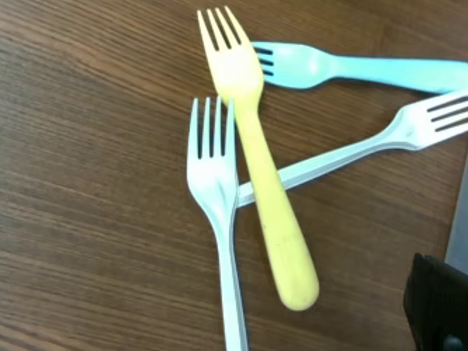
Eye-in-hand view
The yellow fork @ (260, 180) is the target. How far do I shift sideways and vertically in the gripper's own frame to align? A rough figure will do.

36mm to the right and 59mm down.

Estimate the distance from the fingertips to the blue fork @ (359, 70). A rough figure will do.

200mm.

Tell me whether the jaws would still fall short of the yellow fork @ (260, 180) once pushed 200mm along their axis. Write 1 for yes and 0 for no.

0

